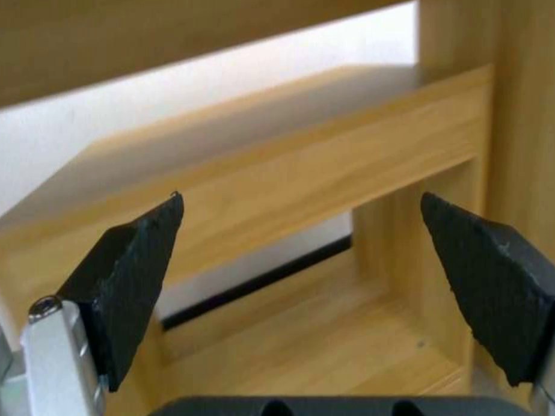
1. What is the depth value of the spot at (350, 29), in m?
around 0.854 m
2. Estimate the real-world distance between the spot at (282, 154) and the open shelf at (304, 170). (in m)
around 0.030 m
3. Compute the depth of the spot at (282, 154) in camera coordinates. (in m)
around 0.325 m
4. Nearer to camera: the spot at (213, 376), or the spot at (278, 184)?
the spot at (278, 184)
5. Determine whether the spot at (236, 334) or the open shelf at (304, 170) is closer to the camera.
the open shelf at (304, 170)
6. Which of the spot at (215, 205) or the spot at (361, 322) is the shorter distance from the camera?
the spot at (215, 205)
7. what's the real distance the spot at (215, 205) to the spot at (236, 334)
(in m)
around 0.463 m
